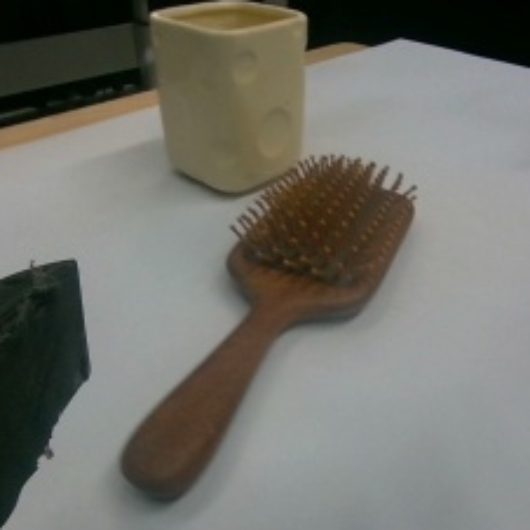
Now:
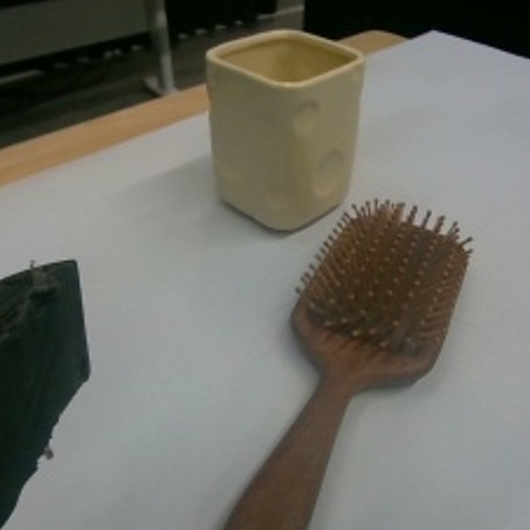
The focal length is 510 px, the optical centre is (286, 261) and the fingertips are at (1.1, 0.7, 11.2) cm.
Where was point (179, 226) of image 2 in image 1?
[131, 193]
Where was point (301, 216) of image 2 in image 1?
[249, 176]
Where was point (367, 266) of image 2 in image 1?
[301, 200]
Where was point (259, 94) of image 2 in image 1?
[199, 48]
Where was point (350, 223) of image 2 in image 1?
[291, 173]
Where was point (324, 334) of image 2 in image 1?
[258, 269]
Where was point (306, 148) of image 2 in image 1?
[247, 102]
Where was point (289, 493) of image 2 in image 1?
[203, 404]
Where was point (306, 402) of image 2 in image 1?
[234, 329]
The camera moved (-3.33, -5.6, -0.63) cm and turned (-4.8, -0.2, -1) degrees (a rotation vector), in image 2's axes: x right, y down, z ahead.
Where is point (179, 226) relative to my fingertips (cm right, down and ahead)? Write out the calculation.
Same point in image 1: (131, 193)
Lens distortion: small
Without the rotation = (131, 193) rotated by (4.8, 0.2, 1) degrees = (132, 146)
Shift in y = 146 − 226 = -80 px
Pixels from centre = 146 − 261 = -115 px
Depth = (focal length × move down − pixels from centre × move ahead) ÷ shift = (510 × (-5.6) − (-115) × (-0.63)) ÷ (-80) = (-2856 − 72.45) ÷ (-80) = -2928.45 ÷ (-80) = 36.6 cm
Right of the camera = (x − centre x) × depth ÷ focal length = (179 − 286) × 36.6 ÷ 510 = -7.7 cm
Down from the camera = (y − centre y) × depth ÷ focal length = (226 − 261) × 36.6 ÷ 510 = -2.5 cm
Offset = (right, down, depth) − fingertips = (-7.7, -2.5, 36.6) − (1.1, 0.7, 11.2) = (-8.8, -3.2, 25.4) cm
Between the fingers? no
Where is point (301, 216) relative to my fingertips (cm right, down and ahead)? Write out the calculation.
Same point in image 1: (249, 176)
Lens distortion: small
Without the rotation = (249, 176) rotated by (4.8, 0.2, 1) degrees = (252, 131)
Shift in y = 131 − 216 = -85 px
Pixels from centre = 131 − 261 = -130 px
Depth = (focal length × move down − pixels from centre × move ahead) ÷ shift = (510 × (-5.6) − (-130) × (-0.63)) ÷ (-85) = (-2856 − 81.9) ÷ (-85) = -2937.9 ÷ (-85) = 34.6 cm
Right of the camera = (x − centre x) × depth ÷ focal length = (301 − 286) × 34.6 ÷ 510 = 1.0 cm
Down from the camera = (y − centre y) × depth ÷ focal length = (216 − 261) × 34.6 ÷ 510 = -3.1 cm
Offset = (right, down, depth) − fingertips = (1.0, -3.1, 34.6) − (1.1, 0.7, 11.2) = (-0.1, -3.8, 23.4) cm
Between the fingers? no
